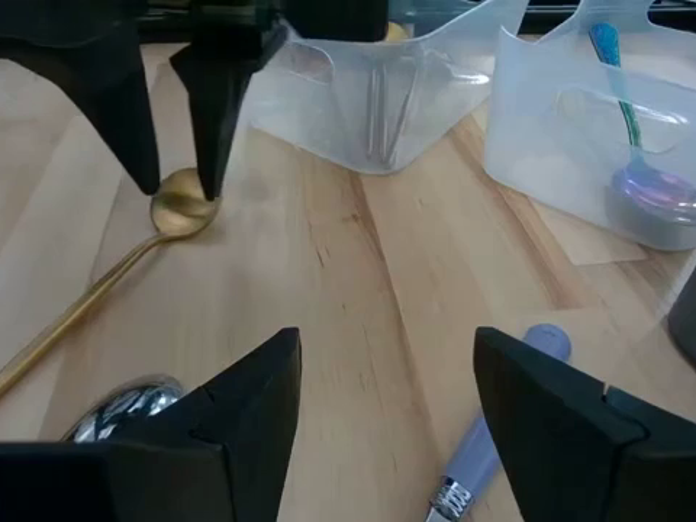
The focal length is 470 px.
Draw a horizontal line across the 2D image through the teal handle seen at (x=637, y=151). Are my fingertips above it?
no
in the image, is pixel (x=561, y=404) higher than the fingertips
no
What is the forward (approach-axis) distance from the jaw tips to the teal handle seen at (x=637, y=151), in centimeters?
approx. 12.7 cm
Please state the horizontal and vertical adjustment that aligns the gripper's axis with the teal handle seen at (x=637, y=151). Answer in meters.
right 0.124 m, up 0.028 m
